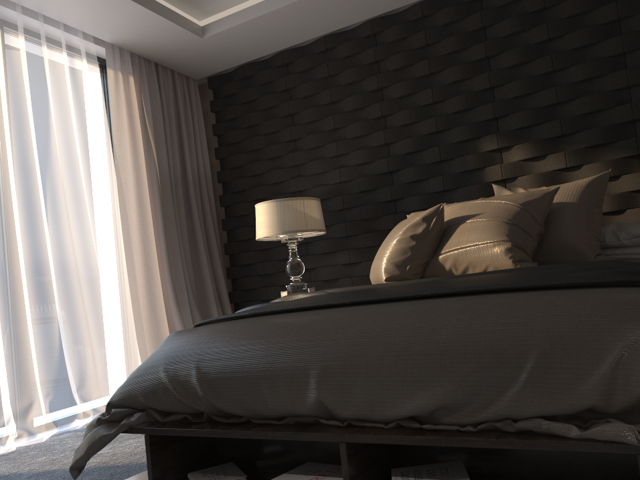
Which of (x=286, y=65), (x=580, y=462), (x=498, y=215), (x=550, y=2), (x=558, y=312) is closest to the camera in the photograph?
(x=558, y=312)

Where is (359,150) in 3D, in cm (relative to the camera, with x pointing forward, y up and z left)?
(420, 64, -29)

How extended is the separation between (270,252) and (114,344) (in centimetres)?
131

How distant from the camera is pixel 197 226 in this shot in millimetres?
4733

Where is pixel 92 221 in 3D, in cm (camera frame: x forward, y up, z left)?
(405, 12, 147)

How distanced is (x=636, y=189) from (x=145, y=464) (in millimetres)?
2862

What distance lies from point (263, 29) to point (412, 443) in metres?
3.44

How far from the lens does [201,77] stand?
508 centimetres

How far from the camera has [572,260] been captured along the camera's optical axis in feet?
8.75

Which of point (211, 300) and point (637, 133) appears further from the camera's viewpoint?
point (211, 300)

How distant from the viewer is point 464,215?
278cm

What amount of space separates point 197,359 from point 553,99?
259 cm

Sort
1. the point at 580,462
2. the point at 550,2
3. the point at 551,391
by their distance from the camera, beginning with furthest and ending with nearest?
the point at 550,2 → the point at 580,462 → the point at 551,391

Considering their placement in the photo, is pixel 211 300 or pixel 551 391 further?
pixel 211 300

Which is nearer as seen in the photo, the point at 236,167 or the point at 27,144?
the point at 27,144

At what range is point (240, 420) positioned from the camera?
1.94 metres

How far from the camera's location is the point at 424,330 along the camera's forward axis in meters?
1.61

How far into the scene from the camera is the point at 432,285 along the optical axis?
2019mm

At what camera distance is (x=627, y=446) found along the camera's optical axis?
121 cm

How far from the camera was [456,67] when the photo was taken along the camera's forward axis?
376 cm

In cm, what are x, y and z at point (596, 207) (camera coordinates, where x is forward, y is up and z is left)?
(277, 16, -137)

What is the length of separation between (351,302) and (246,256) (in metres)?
2.92

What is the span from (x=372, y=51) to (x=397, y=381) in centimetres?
308
